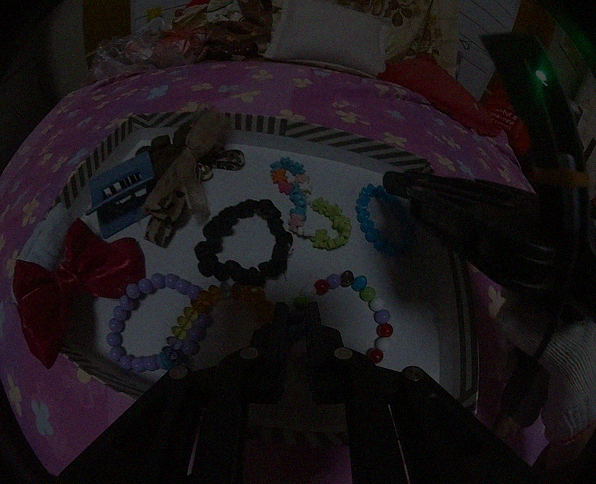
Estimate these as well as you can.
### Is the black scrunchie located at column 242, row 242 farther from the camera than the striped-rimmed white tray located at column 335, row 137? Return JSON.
{"value": false}

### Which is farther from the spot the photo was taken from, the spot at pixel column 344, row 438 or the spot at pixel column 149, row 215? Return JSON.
{"value": "spot at pixel column 149, row 215"}

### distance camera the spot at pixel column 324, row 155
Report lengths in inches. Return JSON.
{"value_in": 8.2}

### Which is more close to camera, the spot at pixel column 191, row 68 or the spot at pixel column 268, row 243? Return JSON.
{"value": "spot at pixel column 268, row 243"}

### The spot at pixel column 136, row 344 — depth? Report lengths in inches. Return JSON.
{"value_in": 4.2}

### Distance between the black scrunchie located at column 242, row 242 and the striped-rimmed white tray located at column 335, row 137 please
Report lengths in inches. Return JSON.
{"value_in": 5.1}

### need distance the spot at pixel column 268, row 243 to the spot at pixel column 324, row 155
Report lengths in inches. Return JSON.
{"value_in": 4.4}

